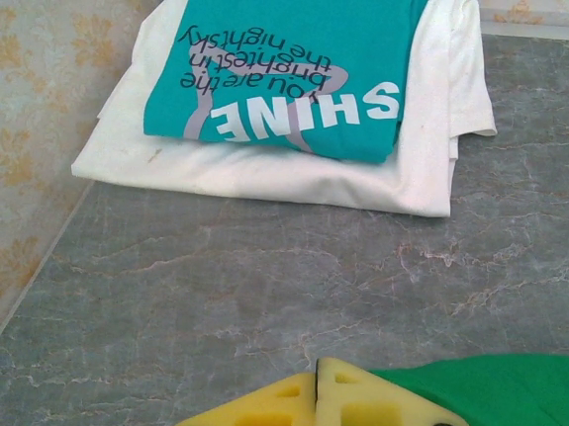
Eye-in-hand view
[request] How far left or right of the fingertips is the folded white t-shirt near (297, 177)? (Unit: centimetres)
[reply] Left: 1.5 cm.
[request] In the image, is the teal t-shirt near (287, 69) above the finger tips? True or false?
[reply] True.
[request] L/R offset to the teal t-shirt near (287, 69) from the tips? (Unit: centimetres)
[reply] Left: 2.4 cm.
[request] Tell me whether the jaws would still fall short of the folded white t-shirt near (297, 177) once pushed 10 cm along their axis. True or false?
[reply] True.
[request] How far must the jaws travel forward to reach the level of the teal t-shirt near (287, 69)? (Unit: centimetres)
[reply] Around 25.3 cm.
